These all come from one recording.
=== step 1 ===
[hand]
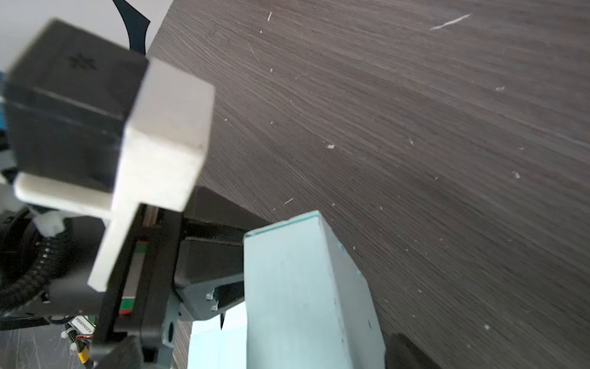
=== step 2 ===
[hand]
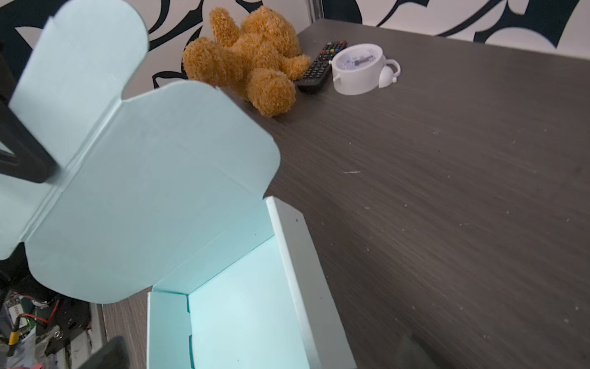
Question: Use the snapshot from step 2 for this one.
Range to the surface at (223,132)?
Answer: 5.9 inches

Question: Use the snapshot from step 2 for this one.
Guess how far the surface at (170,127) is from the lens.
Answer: 5.5 inches

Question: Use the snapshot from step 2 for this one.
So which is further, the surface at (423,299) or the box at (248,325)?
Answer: The surface at (423,299)

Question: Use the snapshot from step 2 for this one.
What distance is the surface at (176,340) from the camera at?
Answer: 9.0 inches

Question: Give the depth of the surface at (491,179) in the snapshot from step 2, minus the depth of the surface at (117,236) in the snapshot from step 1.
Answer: 9.8 inches

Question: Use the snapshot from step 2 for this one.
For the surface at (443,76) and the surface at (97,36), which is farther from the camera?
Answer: The surface at (443,76)

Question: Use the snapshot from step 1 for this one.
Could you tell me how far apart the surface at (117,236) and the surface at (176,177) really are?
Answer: 1.4 inches

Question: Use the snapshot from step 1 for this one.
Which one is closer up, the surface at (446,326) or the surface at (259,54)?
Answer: The surface at (446,326)

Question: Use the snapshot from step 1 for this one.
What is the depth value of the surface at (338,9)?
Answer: 10.6 inches

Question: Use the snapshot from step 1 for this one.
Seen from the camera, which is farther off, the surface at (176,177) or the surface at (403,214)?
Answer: The surface at (403,214)

